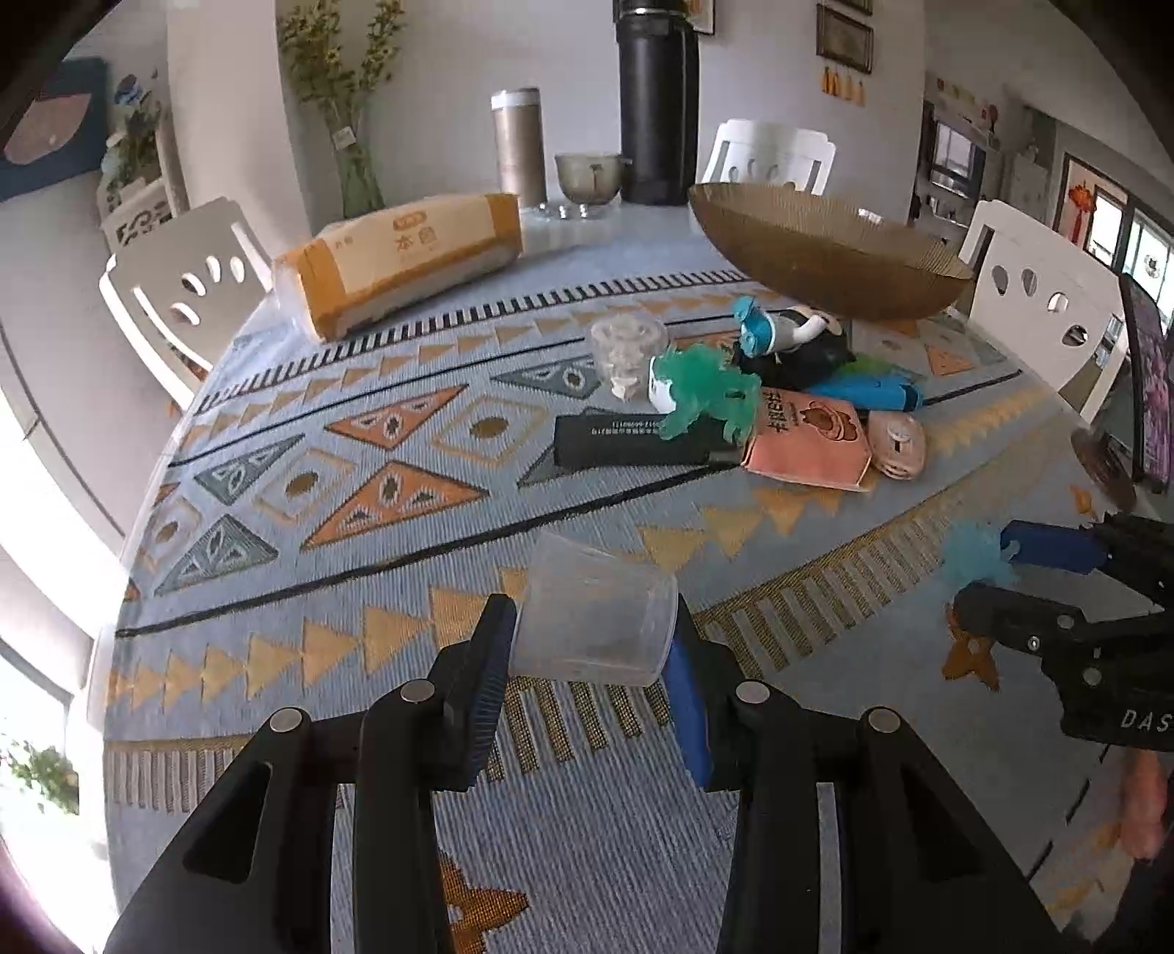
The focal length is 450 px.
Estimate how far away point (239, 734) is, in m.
0.106
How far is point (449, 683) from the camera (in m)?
0.078
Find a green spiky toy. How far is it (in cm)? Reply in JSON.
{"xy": [709, 392], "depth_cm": 17.5}
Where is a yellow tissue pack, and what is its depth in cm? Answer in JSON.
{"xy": [400, 260], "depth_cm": 28.4}
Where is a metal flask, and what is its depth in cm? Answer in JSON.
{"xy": [518, 146], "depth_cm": 47.7}
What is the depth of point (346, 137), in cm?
57.9
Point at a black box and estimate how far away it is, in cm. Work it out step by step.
Pixel: (624, 439)
Endpoints: (644, 414), (647, 466)
Apparent span = √((647 − 644)² + (466 − 414)²) = 52 px
True span ≈ 2.2 cm
Depth = focal length × true span ÷ apparent span = 450 × 2.2 ÷ 52 = 19.0 cm
